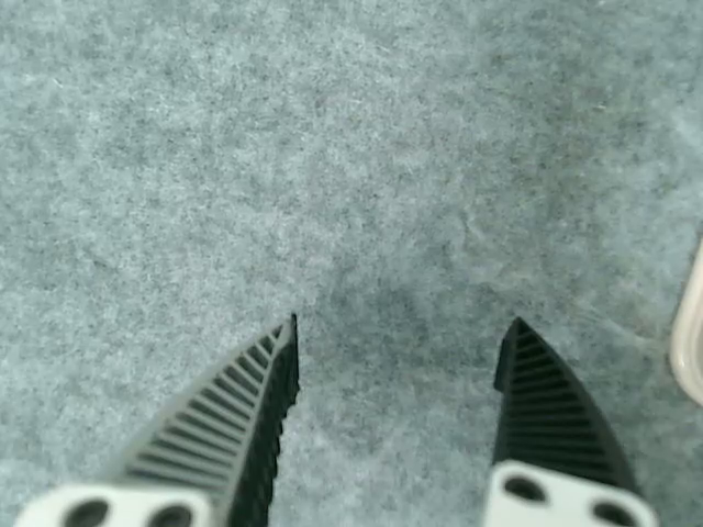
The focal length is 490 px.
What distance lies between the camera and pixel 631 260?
0.147 metres

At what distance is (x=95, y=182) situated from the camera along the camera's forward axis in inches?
5.81

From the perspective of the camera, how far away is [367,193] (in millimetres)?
147

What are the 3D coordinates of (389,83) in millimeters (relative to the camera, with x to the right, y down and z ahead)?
(12, -55, 147)

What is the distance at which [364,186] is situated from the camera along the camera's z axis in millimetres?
147

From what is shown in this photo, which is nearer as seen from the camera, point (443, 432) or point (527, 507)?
point (527, 507)

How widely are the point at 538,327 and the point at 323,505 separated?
0.082 metres

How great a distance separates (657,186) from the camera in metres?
0.147

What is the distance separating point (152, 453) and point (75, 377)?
8.0 cm

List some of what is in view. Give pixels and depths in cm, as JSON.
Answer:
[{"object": "basket", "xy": [690, 331], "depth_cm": 14.3}]

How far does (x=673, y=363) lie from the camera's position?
0.144m

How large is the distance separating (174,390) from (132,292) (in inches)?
1.24

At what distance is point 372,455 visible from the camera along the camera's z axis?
14.7 cm

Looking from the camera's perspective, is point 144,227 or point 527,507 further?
point 144,227

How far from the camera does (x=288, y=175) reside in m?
0.147

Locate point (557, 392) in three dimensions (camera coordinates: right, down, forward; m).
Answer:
(0.041, 0.024, 0.097)

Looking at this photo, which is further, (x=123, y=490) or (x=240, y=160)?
(x=240, y=160)
